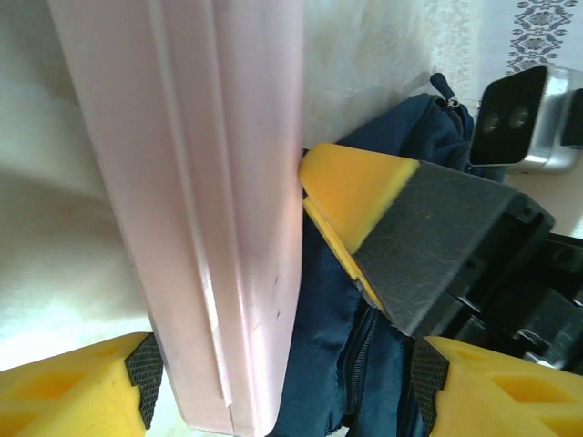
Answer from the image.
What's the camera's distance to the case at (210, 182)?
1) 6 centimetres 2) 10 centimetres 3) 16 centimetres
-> 1) 6 centimetres
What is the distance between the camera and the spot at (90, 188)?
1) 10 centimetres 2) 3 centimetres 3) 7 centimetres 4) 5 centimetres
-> 1) 10 centimetres
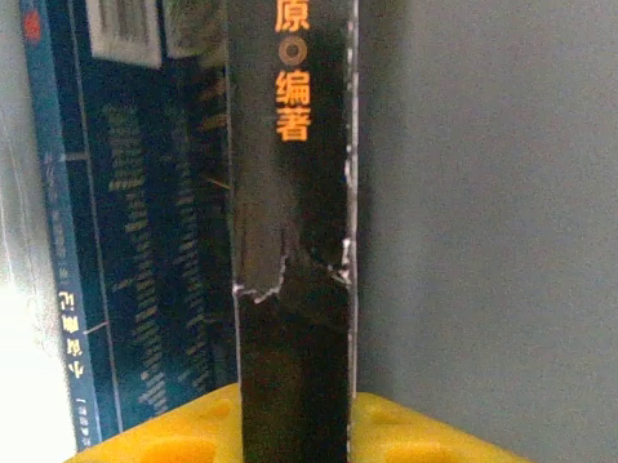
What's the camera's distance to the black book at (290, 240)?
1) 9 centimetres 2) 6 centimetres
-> 2) 6 centimetres
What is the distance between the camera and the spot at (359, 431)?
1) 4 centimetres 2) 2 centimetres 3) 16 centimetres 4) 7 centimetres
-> 4) 7 centimetres
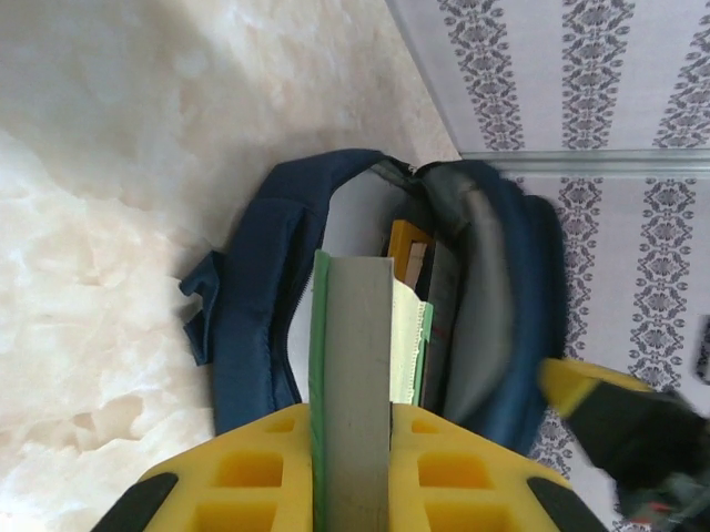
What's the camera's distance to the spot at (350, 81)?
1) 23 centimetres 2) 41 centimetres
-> 2) 41 centimetres
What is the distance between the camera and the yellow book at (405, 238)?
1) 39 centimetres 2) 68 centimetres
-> 1) 39 centimetres
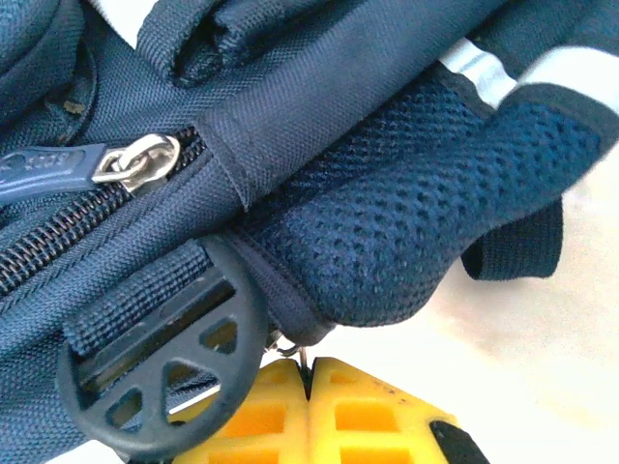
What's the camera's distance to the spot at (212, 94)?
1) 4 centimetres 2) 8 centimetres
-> 2) 8 centimetres
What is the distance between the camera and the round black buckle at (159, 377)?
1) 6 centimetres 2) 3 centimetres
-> 1) 6 centimetres
